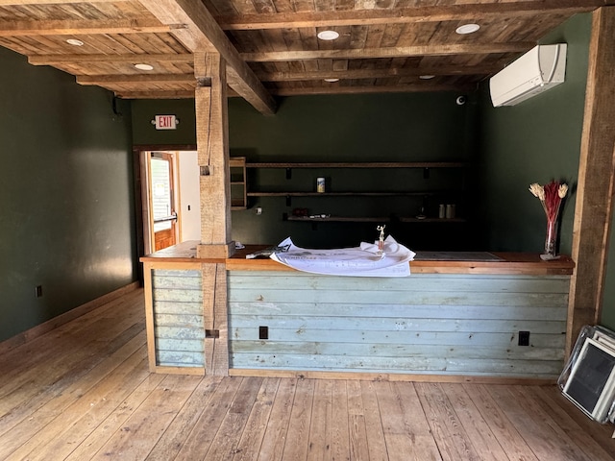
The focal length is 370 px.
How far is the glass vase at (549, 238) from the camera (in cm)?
259.8
